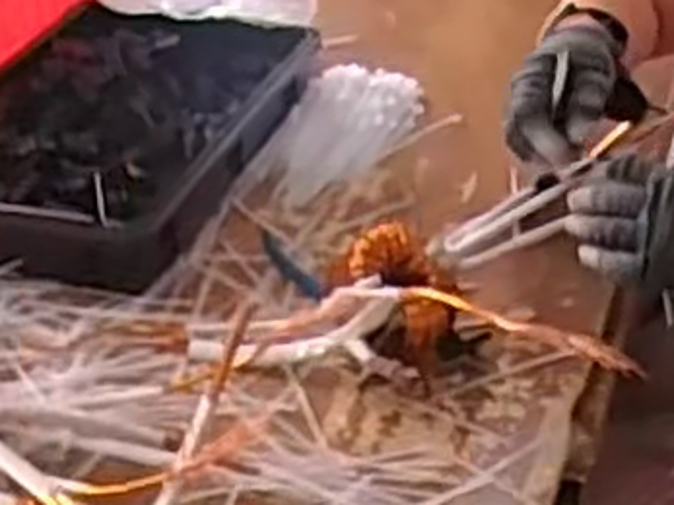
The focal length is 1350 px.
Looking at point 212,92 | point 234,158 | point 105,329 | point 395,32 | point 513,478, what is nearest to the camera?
point 513,478

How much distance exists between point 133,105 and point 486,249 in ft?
1.12

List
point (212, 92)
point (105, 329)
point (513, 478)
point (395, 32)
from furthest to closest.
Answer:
point (395, 32) → point (212, 92) → point (105, 329) → point (513, 478)

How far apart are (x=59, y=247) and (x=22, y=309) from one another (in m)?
0.05

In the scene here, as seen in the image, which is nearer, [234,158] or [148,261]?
[148,261]

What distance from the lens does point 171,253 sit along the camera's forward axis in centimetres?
102.6

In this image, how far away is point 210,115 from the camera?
119.3 centimetres

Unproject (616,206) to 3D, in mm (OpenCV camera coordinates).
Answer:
(185, -30, 893)

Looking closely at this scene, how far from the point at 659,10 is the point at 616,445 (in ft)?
1.24

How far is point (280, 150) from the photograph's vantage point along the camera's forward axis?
1165 millimetres

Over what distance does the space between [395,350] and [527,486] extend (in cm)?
13.9

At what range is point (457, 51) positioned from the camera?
1375mm

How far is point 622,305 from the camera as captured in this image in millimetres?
1001

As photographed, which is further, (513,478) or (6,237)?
(6,237)

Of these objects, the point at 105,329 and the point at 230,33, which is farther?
the point at 230,33

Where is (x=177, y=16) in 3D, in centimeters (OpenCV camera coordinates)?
(-14.7, -21.8, 125.4)

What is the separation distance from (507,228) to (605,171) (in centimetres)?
16.1

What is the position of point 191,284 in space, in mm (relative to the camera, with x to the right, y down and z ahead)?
(-108, 24, 1012)

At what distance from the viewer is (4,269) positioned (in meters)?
1.03

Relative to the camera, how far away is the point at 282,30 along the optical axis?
1.27 meters

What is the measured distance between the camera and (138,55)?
4.073 feet

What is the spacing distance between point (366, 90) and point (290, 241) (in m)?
0.24

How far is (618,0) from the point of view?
117.4 centimetres
